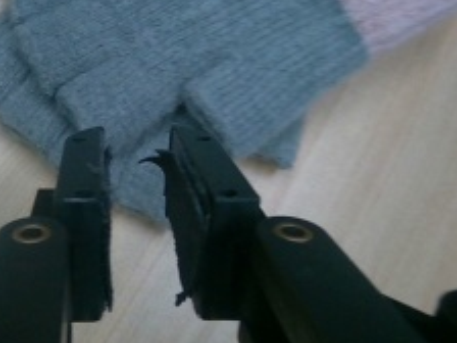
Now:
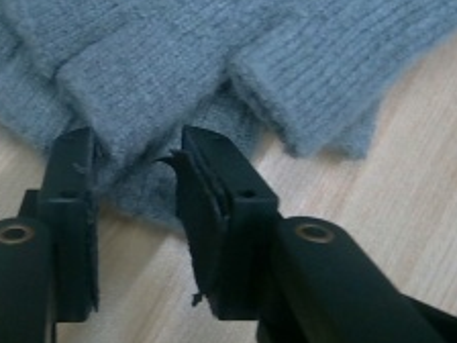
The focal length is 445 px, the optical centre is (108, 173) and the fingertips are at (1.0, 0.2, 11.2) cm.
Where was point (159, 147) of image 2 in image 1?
[133, 151]
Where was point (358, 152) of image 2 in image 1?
[286, 163]
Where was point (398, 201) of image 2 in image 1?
[323, 205]
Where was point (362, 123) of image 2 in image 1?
[288, 140]
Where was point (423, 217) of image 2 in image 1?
[342, 219]
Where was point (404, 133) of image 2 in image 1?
[326, 152]
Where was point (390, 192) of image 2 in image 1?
[316, 198]
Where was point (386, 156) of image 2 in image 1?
[312, 169]
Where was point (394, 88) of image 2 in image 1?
[317, 118]
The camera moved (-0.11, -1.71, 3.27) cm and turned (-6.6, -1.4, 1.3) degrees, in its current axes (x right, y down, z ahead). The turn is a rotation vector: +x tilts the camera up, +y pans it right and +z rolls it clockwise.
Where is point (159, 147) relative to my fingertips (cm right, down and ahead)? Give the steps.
Match in image 1: (133, 151)
Lens distortion: small
With the camera's turn undone = (133, 151) rotated by (6.6, 1.4, -1.3) degrees = (143, 98)
Parallax in y = 98 - 147 = -49 px
Pixels from centre = 98 - 173 = -75 px
Depth = (focal length * move down - pixels from centre * move ahead) / parallax = (445 * (-1.71) - (-75) * 3.27) / (-49) = (-760.95 - (-245.25)) / (-49) = -515.7 / (-49) = 10.5 cm
Right of the camera = (x - centre x) * depth / focal length = (159 - 108) * 10.5 / 445 = 1.2 cm
Down from the camera = (y - centre y) * depth / focal length = (147 - 173) * 10.5 / 445 = -0.6 cm
Offset = (right, down, depth) - fingertips = (1.2, -0.6, 10.5) - (1.0, 0.2, 11.2) = (0.2, -0.8, -0.7) cm
Between the fingers? yes
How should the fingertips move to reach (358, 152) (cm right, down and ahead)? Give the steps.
Match in image 1: (286, 163)
Lens distortion: small
With the camera's turn undone = (286, 163) rotated by (6.6, 1.4, -1.3) degrees = (300, 107)
Parallax in x = 300 - 358 = -58 px
Pixels from centre = 300 - 108 = 192 px
Depth = (focal length * move right - pixels from centre * move ahead) / parallax = (445 * (-0.11) - 192 * 3.27) / (-58) = (-48.95 - 627.84) / (-58) = -676.79 / (-58) = 11.7 cm
Right of the camera = (x - centre x) * depth / focal length = (358 - 108) * 11.7 / 445 = 6.6 cm
Down from the camera = (y - centre y) * depth / focal length = (152 - 173) * 11.7 / 445 = -0.6 cm
Offset = (right, down, depth) - fingertips = (6.6, -0.6, 11.7) - (1.0, 0.2, 11.2) = (5.6, -0.8, 0.5) cm
Between the fingers? no
